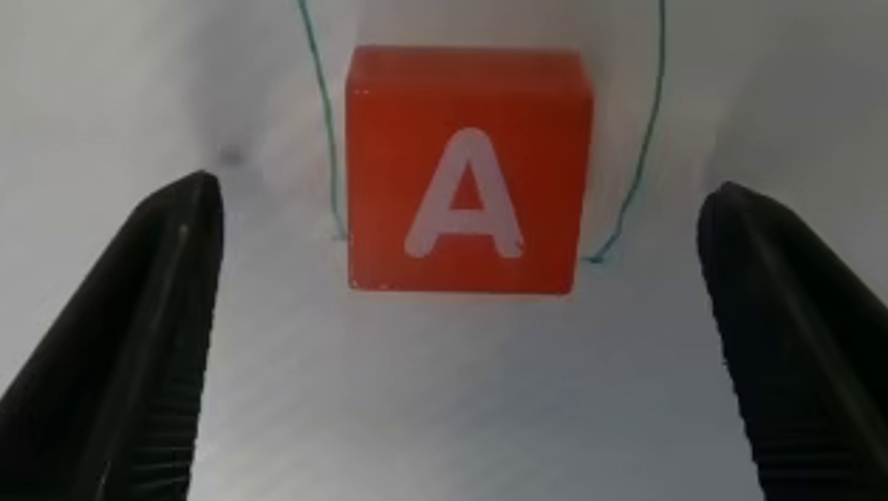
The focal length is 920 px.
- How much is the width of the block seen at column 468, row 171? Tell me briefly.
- Around 3.0 centimeters across.
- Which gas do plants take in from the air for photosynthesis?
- Carbon dioxide
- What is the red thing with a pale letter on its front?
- It is a red toy block.
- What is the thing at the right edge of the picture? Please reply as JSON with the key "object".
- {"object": "black gripper finger"}
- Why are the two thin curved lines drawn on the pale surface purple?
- The two thin curved lines are actually green, not purple.
